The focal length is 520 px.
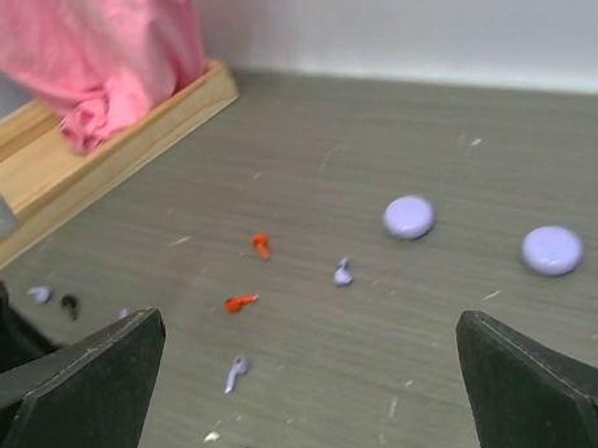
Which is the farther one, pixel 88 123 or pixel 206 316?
pixel 88 123

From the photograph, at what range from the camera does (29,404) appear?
0.082m

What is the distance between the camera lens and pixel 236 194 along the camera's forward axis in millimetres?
623

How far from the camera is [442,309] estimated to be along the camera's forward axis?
451 mm

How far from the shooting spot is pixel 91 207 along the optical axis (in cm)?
67.5

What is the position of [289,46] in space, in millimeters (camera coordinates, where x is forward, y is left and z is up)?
(778, 14, 261)

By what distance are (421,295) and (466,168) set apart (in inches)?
6.78

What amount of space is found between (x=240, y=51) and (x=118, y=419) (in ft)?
2.546

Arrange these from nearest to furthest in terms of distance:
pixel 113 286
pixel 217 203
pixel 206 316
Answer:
1. pixel 206 316
2. pixel 113 286
3. pixel 217 203

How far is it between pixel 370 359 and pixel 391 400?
0.041 metres

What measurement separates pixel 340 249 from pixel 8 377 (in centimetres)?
44.2

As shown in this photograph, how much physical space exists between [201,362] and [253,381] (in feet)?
0.193

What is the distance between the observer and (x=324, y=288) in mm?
498

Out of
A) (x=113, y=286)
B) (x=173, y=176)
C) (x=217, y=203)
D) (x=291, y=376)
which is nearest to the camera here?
(x=291, y=376)

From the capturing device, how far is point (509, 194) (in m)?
0.521

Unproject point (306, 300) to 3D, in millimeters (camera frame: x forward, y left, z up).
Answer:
(494, -7, -74)

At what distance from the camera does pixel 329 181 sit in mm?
600

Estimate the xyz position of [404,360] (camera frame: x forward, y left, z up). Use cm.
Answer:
(42.7, -9.0, -11.6)

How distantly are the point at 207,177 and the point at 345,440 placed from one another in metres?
0.380

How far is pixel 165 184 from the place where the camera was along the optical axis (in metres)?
0.670

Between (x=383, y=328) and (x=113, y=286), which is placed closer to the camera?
(x=383, y=328)

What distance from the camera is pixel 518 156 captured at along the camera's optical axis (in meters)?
0.554

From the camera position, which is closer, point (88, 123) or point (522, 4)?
point (522, 4)
